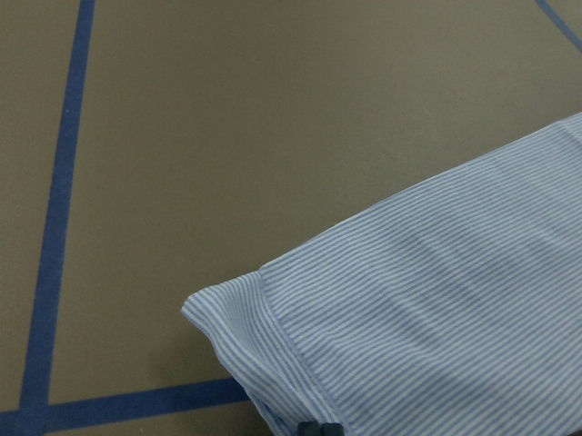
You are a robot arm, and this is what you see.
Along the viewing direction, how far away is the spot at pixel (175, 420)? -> I'd estimate 160 mm.
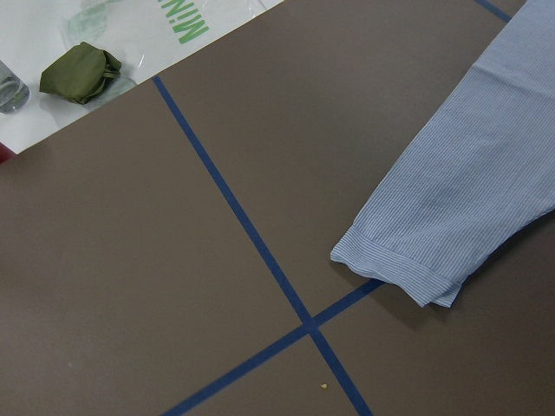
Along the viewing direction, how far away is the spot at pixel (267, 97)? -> I'd estimate 464 mm.
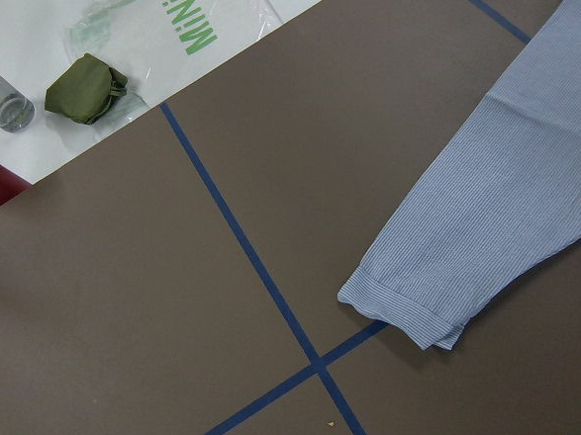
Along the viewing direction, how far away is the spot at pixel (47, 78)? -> I'd estimate 827 mm.
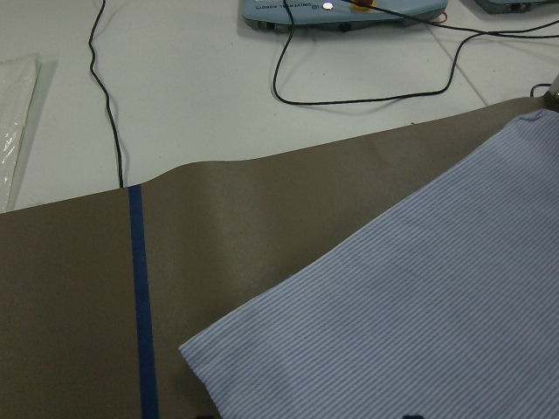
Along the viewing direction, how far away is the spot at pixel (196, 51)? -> I'd estimate 587 mm.
